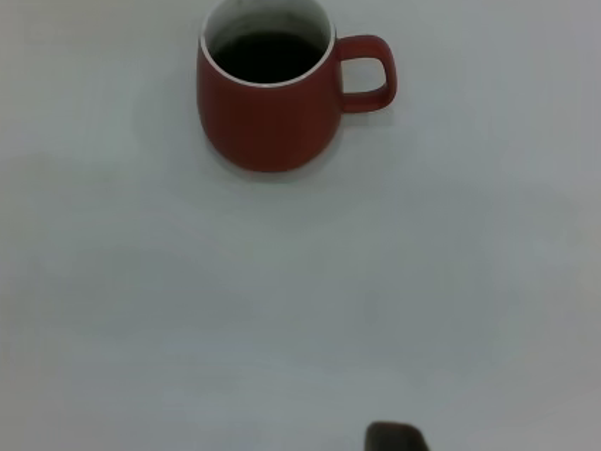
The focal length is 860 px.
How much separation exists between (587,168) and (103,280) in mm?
318

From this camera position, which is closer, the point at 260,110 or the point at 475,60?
the point at 260,110

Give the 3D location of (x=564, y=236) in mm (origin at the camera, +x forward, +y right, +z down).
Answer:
(548, 163, 7)

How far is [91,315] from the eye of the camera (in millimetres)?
507

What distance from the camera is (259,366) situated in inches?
19.48

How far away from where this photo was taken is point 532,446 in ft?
1.57

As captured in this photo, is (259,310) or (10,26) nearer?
(259,310)

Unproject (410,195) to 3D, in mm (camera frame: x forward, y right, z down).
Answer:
(560, 71, -19)

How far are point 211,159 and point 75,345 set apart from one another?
0.15m

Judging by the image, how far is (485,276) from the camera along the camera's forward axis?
20.93 inches

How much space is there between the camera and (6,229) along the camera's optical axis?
0.54 metres

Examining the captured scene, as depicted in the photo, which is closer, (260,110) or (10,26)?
(260,110)

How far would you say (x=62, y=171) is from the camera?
559mm

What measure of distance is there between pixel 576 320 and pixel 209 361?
0.22 meters

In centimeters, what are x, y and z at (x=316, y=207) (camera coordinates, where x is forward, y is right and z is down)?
(55.3, 1.0, -1.2)

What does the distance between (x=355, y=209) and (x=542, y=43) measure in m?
0.20

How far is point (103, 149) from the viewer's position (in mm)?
569

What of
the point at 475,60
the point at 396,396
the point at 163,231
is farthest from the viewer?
the point at 475,60

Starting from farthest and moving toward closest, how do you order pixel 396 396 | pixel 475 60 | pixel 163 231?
pixel 475 60 > pixel 163 231 > pixel 396 396

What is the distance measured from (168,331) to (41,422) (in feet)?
0.29

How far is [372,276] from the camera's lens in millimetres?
528

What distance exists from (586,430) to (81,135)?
0.36 metres

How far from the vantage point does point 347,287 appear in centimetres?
52.4
